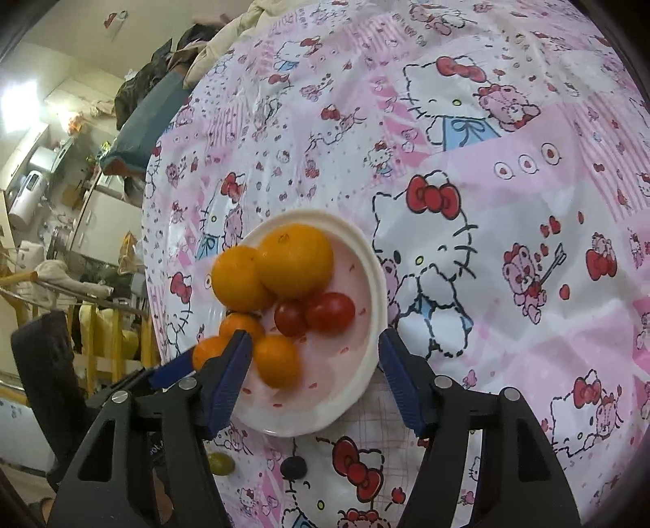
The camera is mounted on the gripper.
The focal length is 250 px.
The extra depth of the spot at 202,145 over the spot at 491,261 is 0.276 m.
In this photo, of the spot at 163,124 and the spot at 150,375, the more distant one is the spot at 163,124.
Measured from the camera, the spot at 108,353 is 1.168 m away.
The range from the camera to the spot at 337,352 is 0.187 m.
